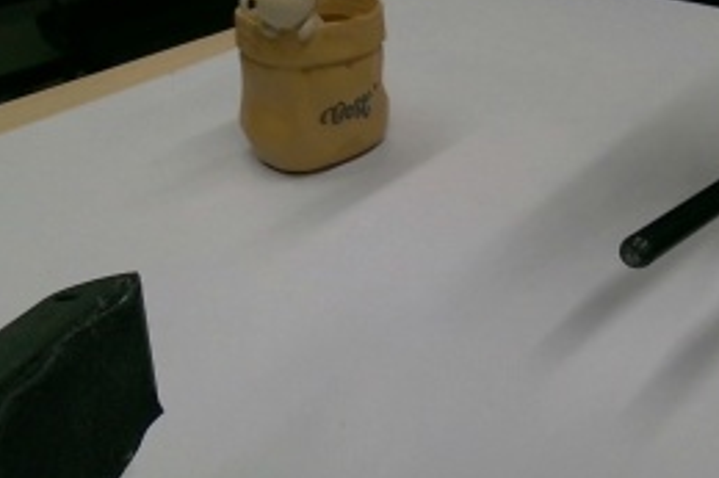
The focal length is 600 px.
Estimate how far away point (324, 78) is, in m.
0.303
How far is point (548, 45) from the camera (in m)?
0.477
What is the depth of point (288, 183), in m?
0.330
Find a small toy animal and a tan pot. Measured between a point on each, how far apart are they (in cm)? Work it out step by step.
Small toy animal: at (280, 1), depth ~ 26.9 cm
Tan pot: at (313, 84), depth ~ 30.3 cm
Gap across the image ~ 2.8 cm
Depth gap = 30.3 - 26.9 = 3.4 cm
Total distance = sqrt(gap across the image**2 + depth gap**2) = sqrt(2.8**2 + 3.4**2) = 4.4 cm
